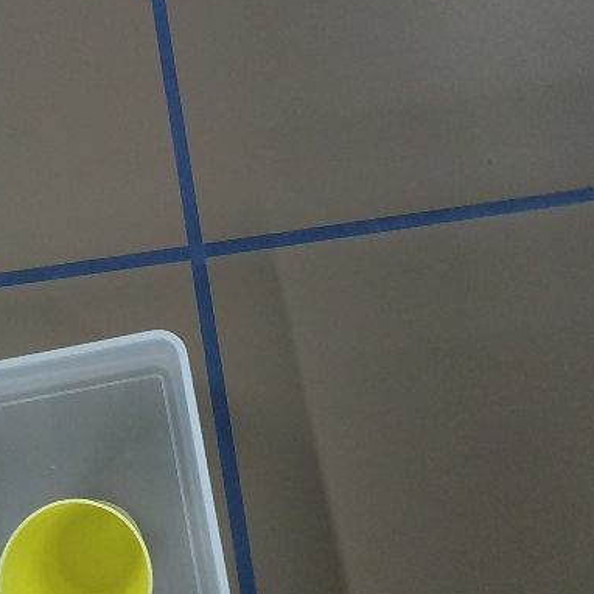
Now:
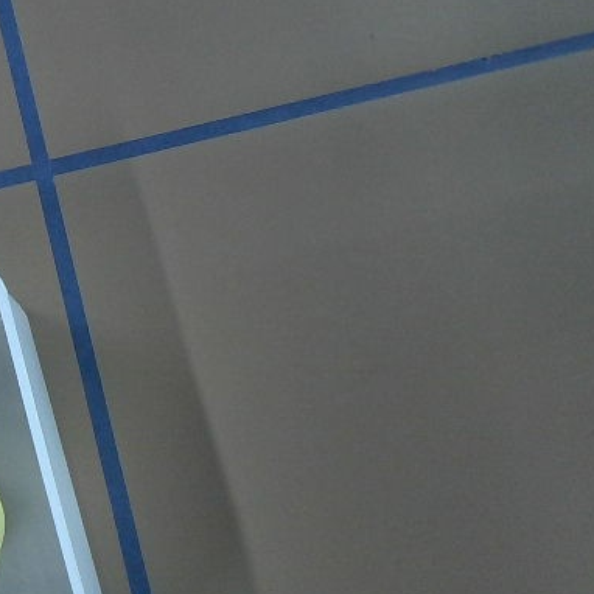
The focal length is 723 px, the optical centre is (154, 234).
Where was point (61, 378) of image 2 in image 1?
[200, 433]
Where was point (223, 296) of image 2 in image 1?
[346, 376]
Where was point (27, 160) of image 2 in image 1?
[184, 242]
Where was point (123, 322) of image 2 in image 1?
[257, 390]
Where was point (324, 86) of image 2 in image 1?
[446, 201]
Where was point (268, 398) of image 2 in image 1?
[381, 472]
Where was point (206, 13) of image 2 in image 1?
[345, 130]
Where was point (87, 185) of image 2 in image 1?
[234, 268]
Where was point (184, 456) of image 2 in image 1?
[303, 515]
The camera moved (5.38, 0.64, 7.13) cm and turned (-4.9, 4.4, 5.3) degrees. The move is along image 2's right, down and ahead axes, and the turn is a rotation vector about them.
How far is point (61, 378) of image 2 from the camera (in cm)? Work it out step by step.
Same point in image 1: (200, 433)
Lens distortion: small
With the camera's turn undone = (200, 433) rotated by (4.9, -4.4, -5.3) degrees = (159, 365)
Parallax in x = 159 - 61 = 98 px
Pixels from centre = 159 - 154 = 5 px
Depth = (focal length * move right - pixels from centre * move ahead) / parallax = (723 * 5.38 - 5 * 7.13) / 98 = (3889.74 - 35.65) / 98 = 3854.09 / 98 = 39.3 cm
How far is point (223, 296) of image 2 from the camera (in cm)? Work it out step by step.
Same point in image 1: (346, 376)
Lens distortion: small
With the camera's turn undone = (346, 376) rotated by (4.9, -4.4, -5.3) degrees = (295, 296)
Parallax in x = 295 - 223 = 72 px
Pixels from centre = 295 - 154 = 141 px
Depth = (focal length * move right - pixels from centre * move ahead) / parallax = (723 * 5.38 - 141 * 7.13) / 72 = (3889.74 - 1005.33) / 72 = 2884.41 / 72 = 40.1 cm
